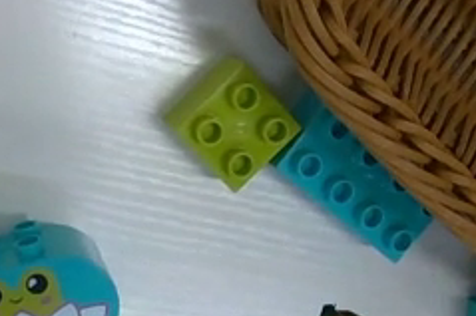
Q1. If the light-blue frog brick at pixel (18, 303) were picked up and set down at the lime brick at pixel (234, 122), which way would it have moved across the image: left or right?
A1. right

Q2. What horizontal direction, left or right, takes the wicker tray at pixel (417, 68) to the light-blue frog brick at pixel (18, 303) in this picture?
A2. left

Q3. If the light-blue frog brick at pixel (18, 303) were slid to the blue brick at pixel (353, 193), which way would it move in the image, down or up?
A3. up

Q4. Which way, up or down in the image, would the lime brick at pixel (234, 122) have to slide to end up at the wicker tray at pixel (417, 68)?
A4. up

Q5. Moving the light-blue frog brick at pixel (18, 303) toward the blue brick at pixel (353, 193): is that a move to the left or to the right in this view?
A5. right

Q6. Does the lime brick at pixel (234, 122) measure less than 4 inches in width? Return a boolean.
A6. true

